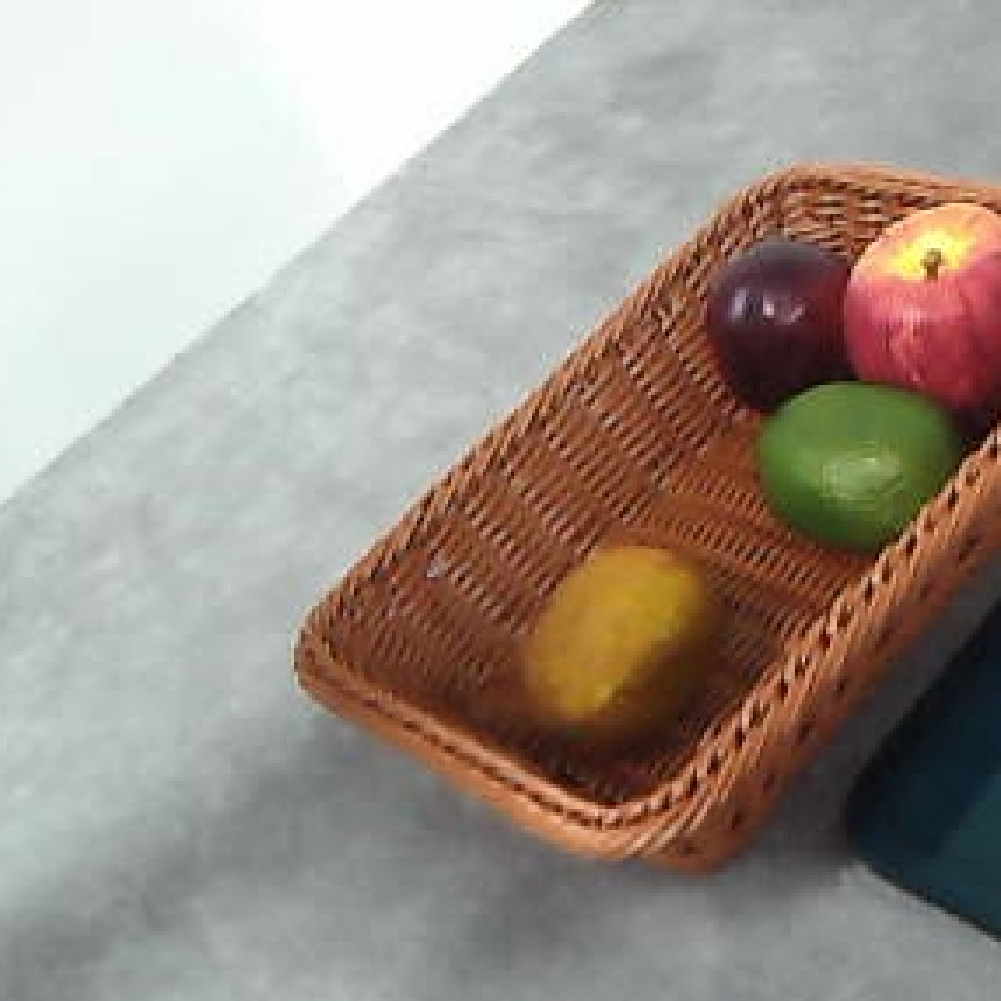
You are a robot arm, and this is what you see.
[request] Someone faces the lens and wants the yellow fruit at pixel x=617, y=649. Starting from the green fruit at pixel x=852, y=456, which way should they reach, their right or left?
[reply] right
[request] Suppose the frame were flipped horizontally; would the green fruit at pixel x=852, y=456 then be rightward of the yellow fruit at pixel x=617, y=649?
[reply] no
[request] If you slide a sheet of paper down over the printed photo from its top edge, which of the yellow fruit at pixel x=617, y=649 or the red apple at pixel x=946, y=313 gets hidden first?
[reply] the red apple
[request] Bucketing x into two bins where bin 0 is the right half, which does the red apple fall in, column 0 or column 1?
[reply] column 0
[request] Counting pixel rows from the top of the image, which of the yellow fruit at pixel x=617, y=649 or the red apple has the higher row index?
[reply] the yellow fruit
